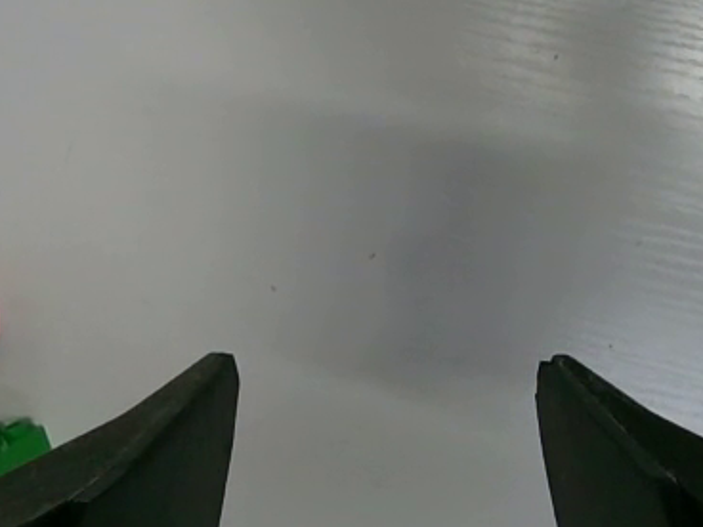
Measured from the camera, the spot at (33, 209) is 30.0 cm away.
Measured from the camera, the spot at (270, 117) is 25.8 cm away.
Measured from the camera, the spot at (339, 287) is 26.7 cm away.
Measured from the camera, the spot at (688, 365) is 23.6 cm away.
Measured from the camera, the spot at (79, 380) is 31.7 cm away.
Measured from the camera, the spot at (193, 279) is 28.6 cm away.
